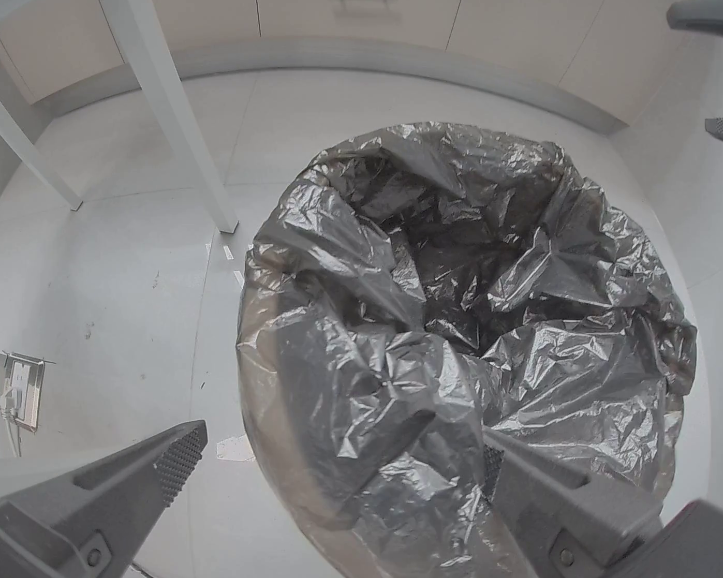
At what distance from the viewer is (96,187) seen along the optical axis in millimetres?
366

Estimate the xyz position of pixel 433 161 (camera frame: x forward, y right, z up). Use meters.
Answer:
(0.132, 0.039, 0.066)

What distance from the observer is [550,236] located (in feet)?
0.53

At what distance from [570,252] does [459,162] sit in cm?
9.3

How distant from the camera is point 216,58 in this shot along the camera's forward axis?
0.51m

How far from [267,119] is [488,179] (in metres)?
0.53

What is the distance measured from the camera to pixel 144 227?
13.74 inches

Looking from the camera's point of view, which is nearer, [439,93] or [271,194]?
[271,194]

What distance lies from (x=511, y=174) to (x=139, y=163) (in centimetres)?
61.9

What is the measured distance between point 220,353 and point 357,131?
484mm

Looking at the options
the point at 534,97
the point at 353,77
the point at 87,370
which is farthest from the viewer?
the point at 534,97

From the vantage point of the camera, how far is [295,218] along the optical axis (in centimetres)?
9.3

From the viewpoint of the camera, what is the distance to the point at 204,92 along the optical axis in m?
0.52

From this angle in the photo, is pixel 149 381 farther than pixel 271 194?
No

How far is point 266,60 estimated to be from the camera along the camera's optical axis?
0.56m

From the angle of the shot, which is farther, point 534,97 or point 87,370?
point 534,97

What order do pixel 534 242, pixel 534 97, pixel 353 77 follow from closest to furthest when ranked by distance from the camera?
pixel 534 242 < pixel 353 77 < pixel 534 97

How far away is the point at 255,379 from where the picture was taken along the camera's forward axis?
7.0 centimetres

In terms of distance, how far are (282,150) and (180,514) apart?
1.913ft

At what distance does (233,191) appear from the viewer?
1.317 feet

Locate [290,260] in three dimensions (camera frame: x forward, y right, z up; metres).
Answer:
(0.088, -0.024, 0.010)

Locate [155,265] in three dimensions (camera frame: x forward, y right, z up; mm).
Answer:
(328, -305, 37)

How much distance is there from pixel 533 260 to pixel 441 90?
0.72 meters
